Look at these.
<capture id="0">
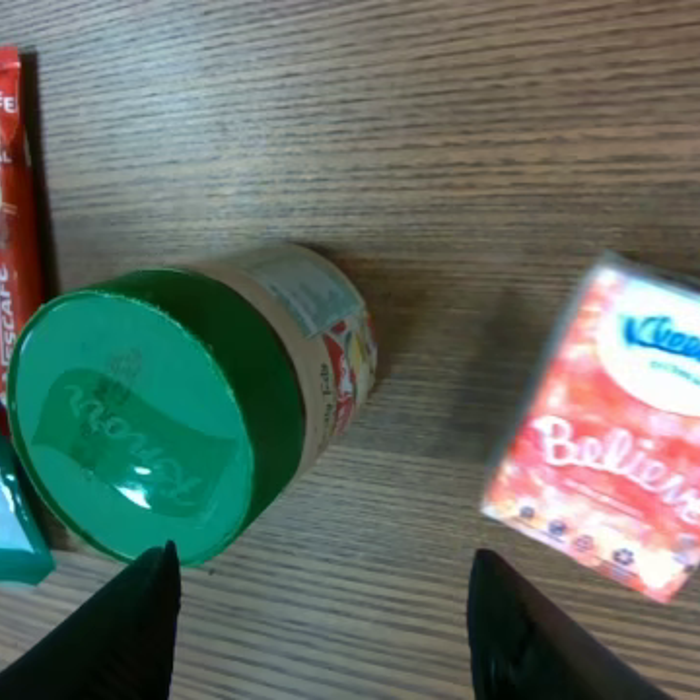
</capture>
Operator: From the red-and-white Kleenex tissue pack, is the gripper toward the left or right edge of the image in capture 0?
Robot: Left
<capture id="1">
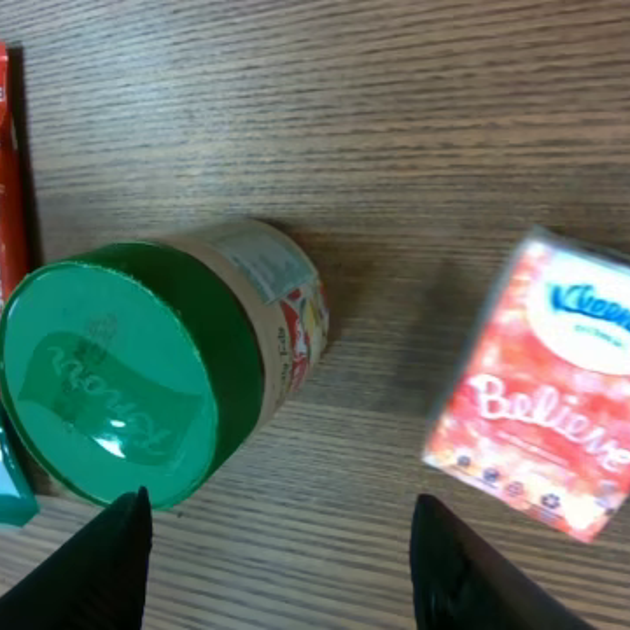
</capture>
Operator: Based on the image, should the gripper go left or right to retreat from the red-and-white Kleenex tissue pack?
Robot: Left
